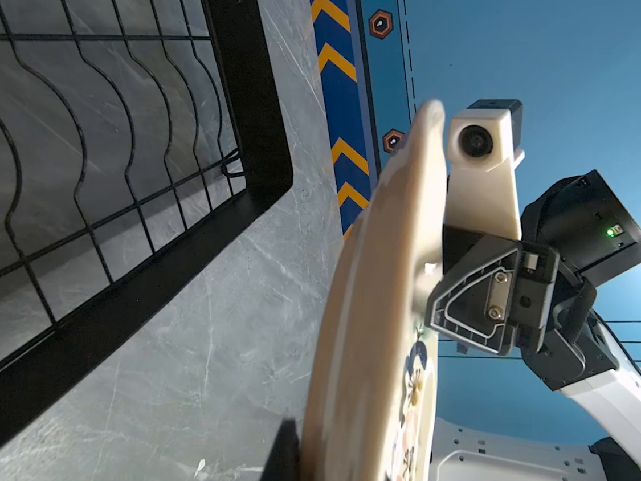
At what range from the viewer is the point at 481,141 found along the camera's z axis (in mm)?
236

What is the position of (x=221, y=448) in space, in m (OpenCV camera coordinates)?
(-0.087, 0.170, 0.345)

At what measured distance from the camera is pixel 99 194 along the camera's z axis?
23.3cm

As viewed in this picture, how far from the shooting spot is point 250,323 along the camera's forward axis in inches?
15.71

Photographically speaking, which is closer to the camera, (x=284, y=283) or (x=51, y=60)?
(x=51, y=60)

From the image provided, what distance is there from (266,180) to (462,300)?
0.20m

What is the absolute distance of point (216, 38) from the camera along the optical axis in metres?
0.32

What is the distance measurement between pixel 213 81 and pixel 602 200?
1.086 ft

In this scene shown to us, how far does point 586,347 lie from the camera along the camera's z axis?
0.32 meters

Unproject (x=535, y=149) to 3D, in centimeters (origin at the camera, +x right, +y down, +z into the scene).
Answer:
(37.1, -14.9, 64.9)

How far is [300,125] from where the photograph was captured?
1.828ft

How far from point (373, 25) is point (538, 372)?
0.59 metres

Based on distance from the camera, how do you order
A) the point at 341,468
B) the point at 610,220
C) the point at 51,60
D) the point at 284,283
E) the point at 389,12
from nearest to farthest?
1. the point at 341,468
2. the point at 51,60
3. the point at 610,220
4. the point at 284,283
5. the point at 389,12

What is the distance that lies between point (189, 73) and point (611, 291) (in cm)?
74.8

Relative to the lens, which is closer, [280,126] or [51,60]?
[51,60]

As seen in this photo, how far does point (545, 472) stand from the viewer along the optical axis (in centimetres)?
43.7

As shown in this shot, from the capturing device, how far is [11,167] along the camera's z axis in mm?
188

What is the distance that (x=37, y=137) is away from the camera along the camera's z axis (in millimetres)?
200

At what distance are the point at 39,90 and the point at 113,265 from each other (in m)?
0.10

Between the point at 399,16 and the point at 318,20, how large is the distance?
15.0 centimetres

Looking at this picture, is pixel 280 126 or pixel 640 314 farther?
pixel 640 314

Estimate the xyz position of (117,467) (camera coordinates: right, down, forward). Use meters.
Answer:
(-0.126, 0.131, 0.246)

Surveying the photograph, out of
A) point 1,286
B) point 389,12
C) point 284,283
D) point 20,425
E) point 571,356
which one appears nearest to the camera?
point 20,425
